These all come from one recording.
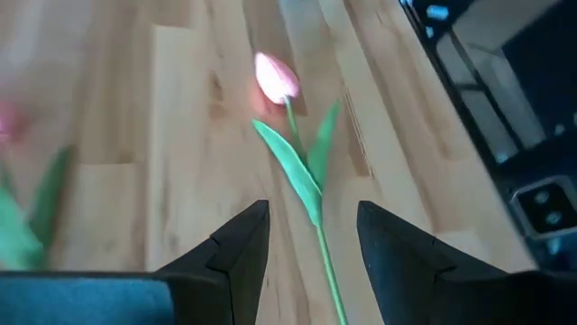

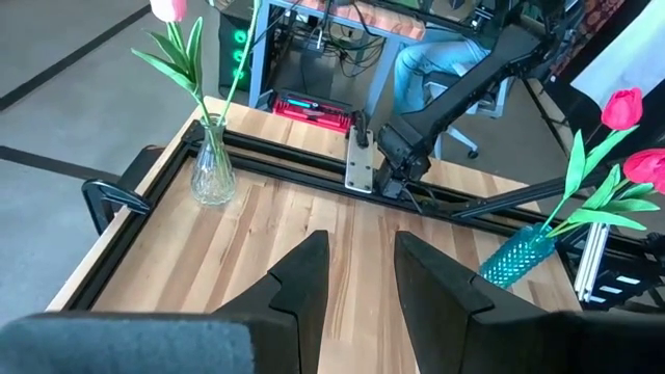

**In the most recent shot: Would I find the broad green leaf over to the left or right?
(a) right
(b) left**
a

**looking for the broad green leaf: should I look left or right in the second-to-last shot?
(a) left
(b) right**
a

